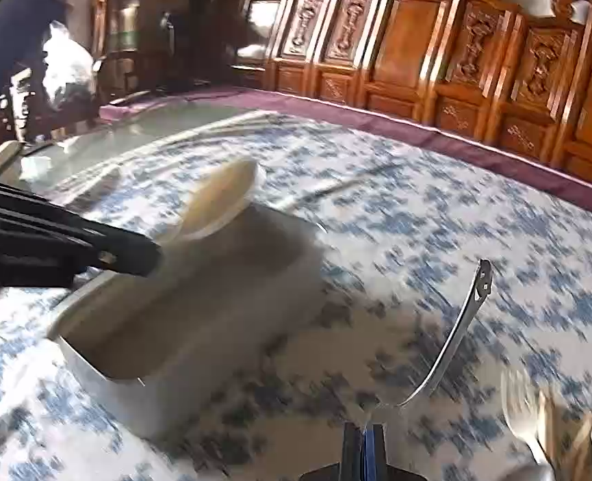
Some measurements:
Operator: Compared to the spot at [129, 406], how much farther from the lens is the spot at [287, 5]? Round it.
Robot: 140 cm
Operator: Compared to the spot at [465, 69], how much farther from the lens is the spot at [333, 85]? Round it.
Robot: 31 cm
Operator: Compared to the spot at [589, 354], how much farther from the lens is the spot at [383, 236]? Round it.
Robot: 15 cm
